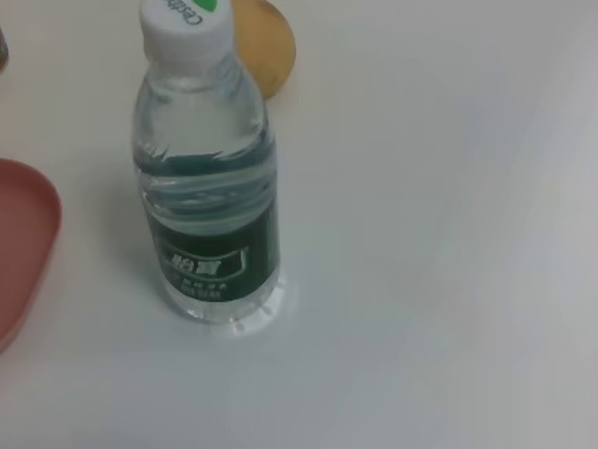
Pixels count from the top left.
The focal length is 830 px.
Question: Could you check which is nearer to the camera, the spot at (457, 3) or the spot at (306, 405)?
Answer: The spot at (306, 405).

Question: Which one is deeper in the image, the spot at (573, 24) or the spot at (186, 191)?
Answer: The spot at (573, 24).

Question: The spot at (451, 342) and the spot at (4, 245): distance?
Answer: 0.232 m.

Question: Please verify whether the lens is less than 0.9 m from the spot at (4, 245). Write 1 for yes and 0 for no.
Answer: 1

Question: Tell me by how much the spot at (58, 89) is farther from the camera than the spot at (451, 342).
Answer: 0.110 m.

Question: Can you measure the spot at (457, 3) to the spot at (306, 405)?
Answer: 0.311 m.

